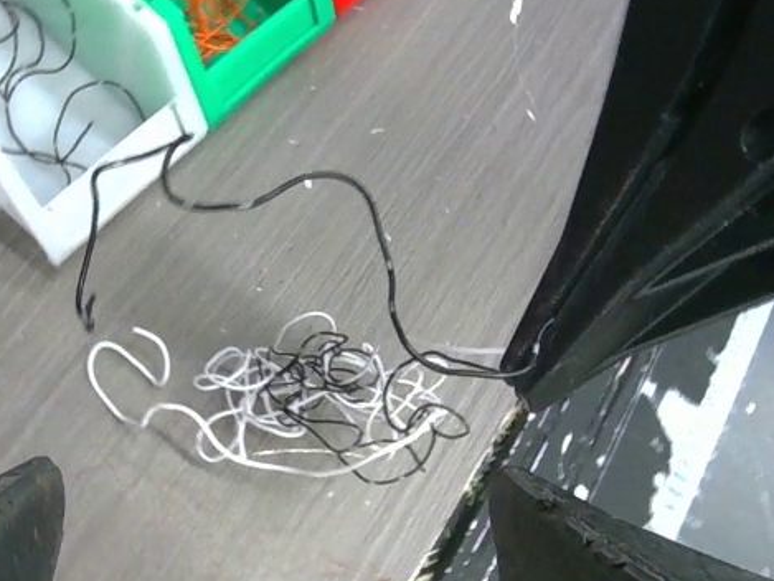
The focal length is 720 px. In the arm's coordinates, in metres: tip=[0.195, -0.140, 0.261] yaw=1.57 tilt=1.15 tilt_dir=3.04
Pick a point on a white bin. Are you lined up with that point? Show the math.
White bin: pixel (63, 236)
Going straight down, the gripper lands at: (172, 542)
Gap right in the picture ≈ -0.067 m
Gap up in the picture ≈ 0.151 m
Picture right, in the arm's axes = (cos(yaw), sin(yaw)) = (cos(1.57), sin(1.57)) = (0.001, 1.000)
Picture up, in the arm's axes = (-sin(yaw), cos(yaw)) = (-1.000, 0.001)
Move = gap right × picture right + gap up × picture up = -0.067 × (0.001, 1.000) + 0.151 × (-1.000, 0.001) = (-0.151, -0.067) m
Target = tip + move = (0.195, -0.140) + (-0.151, -0.067) = (0.044, -0.207) m
Distance to move = √((-0.151)² + (-0.067)²) = 0.165 m
Lined up (within 0.02 m)? 0.165 ≥ 0.02, so no
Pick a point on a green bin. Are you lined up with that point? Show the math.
Green bin: pixel (254, 70)
Going straight down, the gripper lands at: (172, 542)
Gap right in the picture ≈ 0.033 m
Gap up in the picture ≈ 0.274 m
Picture right, in the arm's axes = (cos(yaw), sin(yaw)) = (cos(1.57), sin(1.57)) = (0.001, 1.000)
Picture up, in the arm's axes = (-sin(yaw), cos(yaw)) = (-1.000, 0.001)
Move = gap right × picture right + gap up × picture up = 0.033 × (0.001, 1.000) + 0.274 × (-1.000, 0.001) = (-0.274, 0.033) m
Target = tip + move = (0.195, -0.140) + (-0.274, 0.033) = (-0.079, -0.107) m
Distance to move = √((-0.274)² + 0.033²) = 0.276 m
Lined up (within 0.02 m)? 0.276 ≥ 0.02, so no
